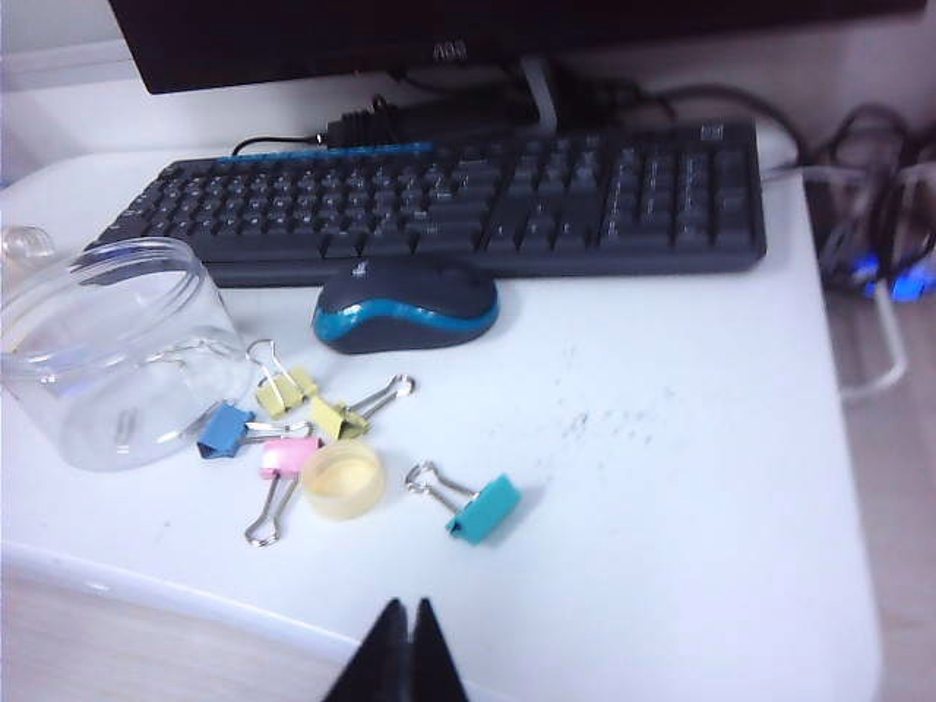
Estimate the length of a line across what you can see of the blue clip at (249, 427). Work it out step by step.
Real size: about 4.9 cm
Edge pixels: (202, 431), (310, 424)
Apparent size = sqrt((310 - 202)^2 + (431 - 424)^2) = 108 px
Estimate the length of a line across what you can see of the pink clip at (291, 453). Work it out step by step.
Real size: about 1.6 cm
Edge pixels: (291, 439), (291, 477)
Apparent size = 477 - 439 = 38 px
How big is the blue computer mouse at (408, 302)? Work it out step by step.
Real size: about 9.1 cm
Edge pixels: (316, 309), (496, 296)
Apparent size = sqrt((496 - 316)^2 + (309 - 296)^2) = 180 px
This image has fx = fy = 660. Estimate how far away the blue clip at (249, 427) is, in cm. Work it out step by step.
Depth = focal length * real size / apparent size = 660 * 4.9 / 108 = 29.9 cm
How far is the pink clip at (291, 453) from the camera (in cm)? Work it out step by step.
Depth = focal length * real size / apparent size = 660 * 1.6 / 38 = 27.8 cm
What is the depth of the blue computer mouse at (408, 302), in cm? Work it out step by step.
Depth = focal length * real size / apparent size = 660 * 9.1 / 180 = 33.4 cm
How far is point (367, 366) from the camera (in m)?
0.34
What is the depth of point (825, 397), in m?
0.27
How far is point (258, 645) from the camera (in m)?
0.29
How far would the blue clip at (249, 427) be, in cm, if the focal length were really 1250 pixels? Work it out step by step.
Depth = focal length * real size / apparent size = 1250 * 4.9 / 108 = 56.7 cm
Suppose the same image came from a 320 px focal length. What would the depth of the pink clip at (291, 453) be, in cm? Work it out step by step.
Depth = focal length * real size / apparent size = 320 * 1.6 / 38 = 13.5 cm
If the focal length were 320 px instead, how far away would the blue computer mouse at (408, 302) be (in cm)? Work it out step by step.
Depth = focal length * real size / apparent size = 320 * 9.1 / 180 = 16.2 cm
